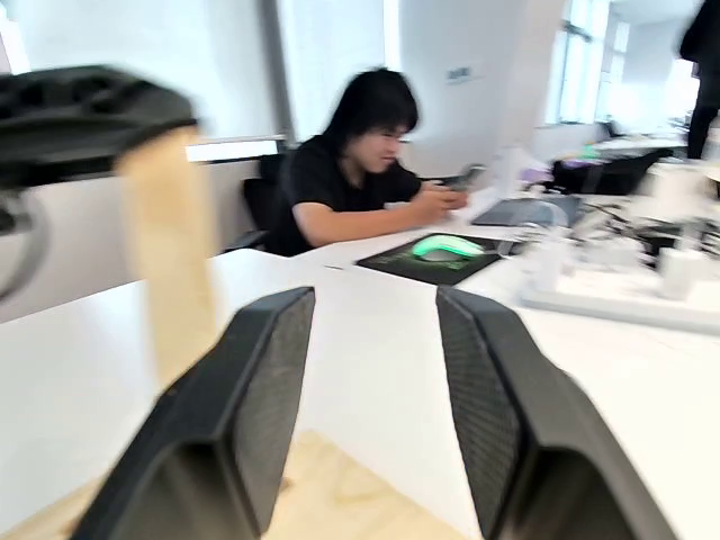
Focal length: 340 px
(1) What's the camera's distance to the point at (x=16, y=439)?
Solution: 29.9 centimeters
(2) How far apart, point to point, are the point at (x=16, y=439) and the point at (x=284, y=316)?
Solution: 39.2 centimeters
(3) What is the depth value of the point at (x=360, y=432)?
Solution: 26.7 centimeters
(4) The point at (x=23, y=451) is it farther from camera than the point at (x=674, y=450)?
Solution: yes
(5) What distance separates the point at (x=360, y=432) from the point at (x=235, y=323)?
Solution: 22.4 centimeters
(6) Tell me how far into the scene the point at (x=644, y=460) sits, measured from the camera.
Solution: 22.0 centimeters
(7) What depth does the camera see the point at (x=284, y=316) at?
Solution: 7.4 centimeters
